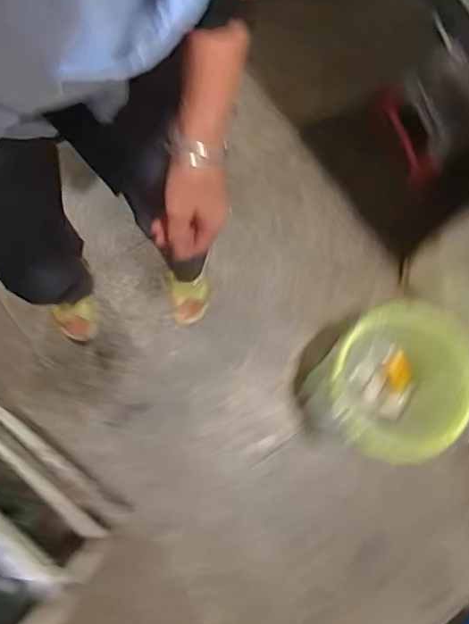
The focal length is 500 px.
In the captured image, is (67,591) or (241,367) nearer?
(67,591)

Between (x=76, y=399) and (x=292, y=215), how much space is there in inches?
27.28

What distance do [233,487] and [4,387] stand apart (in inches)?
22.84

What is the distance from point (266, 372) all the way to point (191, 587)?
51.6 centimetres

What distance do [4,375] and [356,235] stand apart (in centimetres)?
91.7

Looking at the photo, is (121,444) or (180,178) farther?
(121,444)

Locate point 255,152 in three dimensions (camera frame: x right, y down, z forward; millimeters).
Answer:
(51, -396, 1250)

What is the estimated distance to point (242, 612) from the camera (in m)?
1.099

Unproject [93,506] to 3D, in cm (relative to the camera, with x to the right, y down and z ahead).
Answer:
(-27.9, 38.4, 96.9)

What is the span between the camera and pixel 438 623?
108.0 cm

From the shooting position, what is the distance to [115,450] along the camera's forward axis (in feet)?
3.742

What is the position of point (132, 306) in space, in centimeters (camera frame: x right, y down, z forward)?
(-24.5, -1.2, 120.0)

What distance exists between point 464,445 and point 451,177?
2.063ft

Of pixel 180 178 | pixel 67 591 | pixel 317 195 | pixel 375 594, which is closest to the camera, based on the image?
pixel 180 178

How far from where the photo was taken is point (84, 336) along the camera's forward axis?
117.7 centimetres

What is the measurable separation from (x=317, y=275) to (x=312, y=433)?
389 millimetres

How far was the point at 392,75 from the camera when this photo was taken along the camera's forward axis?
48.81 inches

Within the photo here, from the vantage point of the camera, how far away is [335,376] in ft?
3.043

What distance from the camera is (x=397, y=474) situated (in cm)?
111.5

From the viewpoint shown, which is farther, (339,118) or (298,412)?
(339,118)

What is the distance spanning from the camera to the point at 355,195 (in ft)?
4.500

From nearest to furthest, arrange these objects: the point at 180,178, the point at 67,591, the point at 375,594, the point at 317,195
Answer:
the point at 180,178 → the point at 67,591 → the point at 375,594 → the point at 317,195

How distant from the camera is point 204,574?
1.109 metres
